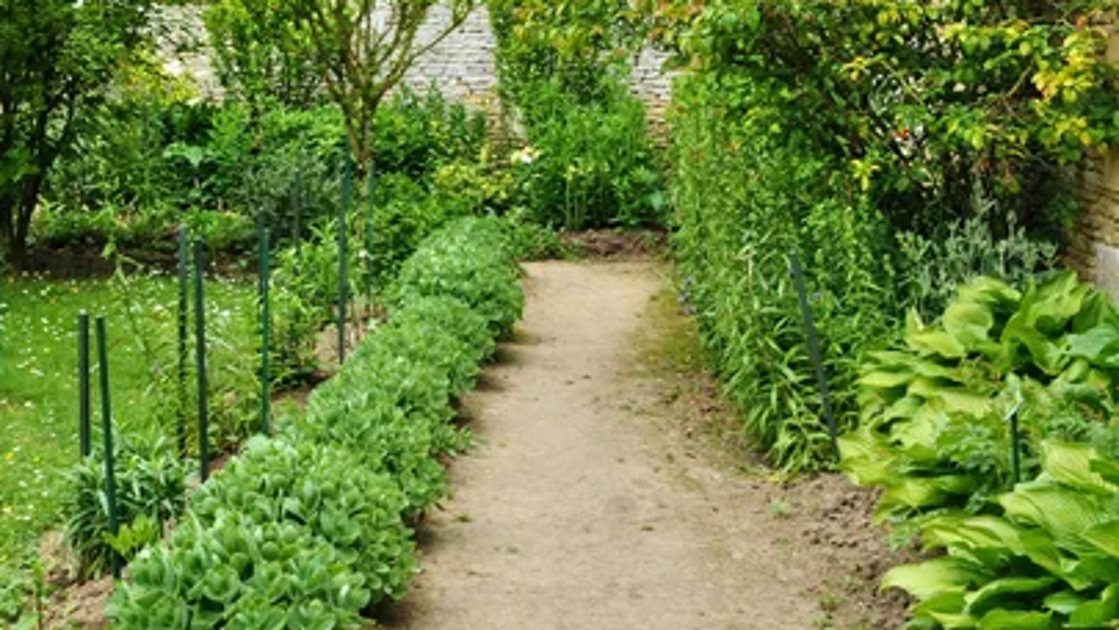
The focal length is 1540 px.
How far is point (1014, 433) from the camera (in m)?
4.33
